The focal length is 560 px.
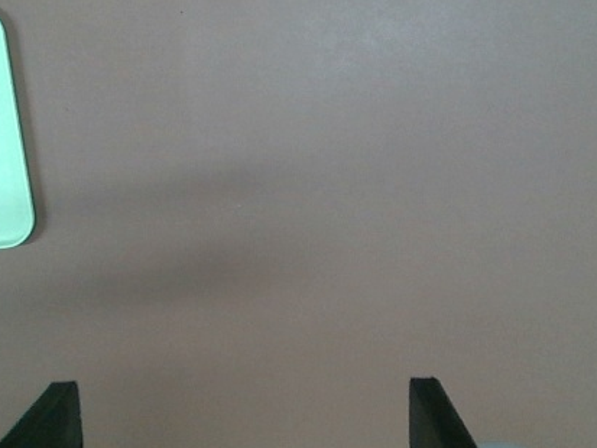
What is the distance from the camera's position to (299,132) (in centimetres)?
60.0

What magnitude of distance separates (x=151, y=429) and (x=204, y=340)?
0.434 feet

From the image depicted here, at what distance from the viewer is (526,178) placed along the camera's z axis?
2.015ft

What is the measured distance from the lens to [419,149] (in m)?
0.606

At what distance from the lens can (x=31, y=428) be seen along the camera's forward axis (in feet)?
0.410

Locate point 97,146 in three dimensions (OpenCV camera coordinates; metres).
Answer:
(-0.219, -0.085, 0.600)

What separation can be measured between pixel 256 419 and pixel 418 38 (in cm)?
47.0

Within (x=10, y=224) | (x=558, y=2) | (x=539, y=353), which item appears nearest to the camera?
(x=558, y=2)

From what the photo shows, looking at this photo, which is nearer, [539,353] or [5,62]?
[5,62]

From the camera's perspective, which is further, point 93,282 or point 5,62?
point 93,282

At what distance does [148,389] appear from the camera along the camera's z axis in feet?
2.180

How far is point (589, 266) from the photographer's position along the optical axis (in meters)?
0.638

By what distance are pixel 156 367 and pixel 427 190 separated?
1.214 ft

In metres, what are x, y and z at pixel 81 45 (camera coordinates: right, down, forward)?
(-0.231, -0.190, 0.575)

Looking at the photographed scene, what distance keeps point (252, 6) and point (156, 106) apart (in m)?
0.146

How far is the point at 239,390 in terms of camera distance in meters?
0.666

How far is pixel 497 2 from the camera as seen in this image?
0.571 metres

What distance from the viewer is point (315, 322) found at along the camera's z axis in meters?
0.648

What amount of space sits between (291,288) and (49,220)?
28.1cm

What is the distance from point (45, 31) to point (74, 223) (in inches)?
8.27

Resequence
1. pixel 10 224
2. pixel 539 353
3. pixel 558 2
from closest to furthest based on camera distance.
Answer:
1. pixel 558 2
2. pixel 10 224
3. pixel 539 353

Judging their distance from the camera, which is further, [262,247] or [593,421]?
[593,421]

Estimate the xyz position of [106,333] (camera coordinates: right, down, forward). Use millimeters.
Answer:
(-222, 125, 648)
